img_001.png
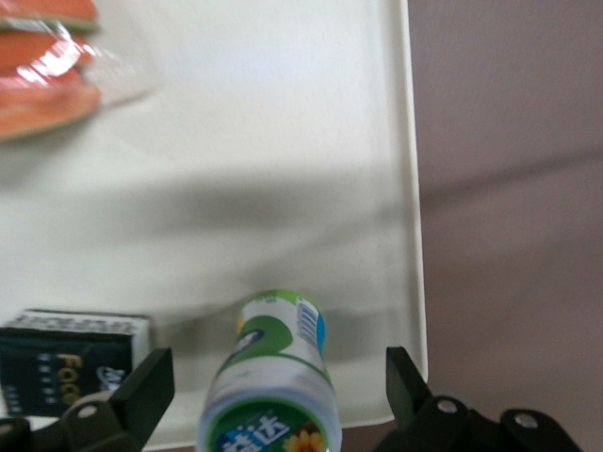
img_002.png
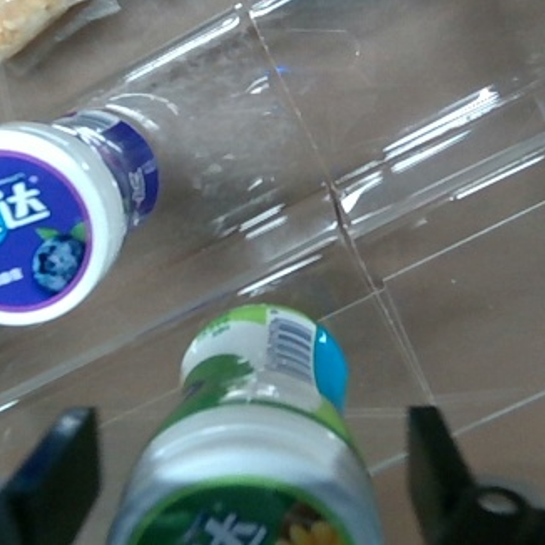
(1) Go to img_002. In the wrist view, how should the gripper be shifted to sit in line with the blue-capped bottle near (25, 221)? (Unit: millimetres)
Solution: 63 to the left; 46 up
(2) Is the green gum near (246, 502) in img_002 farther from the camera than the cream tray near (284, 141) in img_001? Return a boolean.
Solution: False
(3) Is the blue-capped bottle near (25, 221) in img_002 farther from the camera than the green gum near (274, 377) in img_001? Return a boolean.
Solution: True
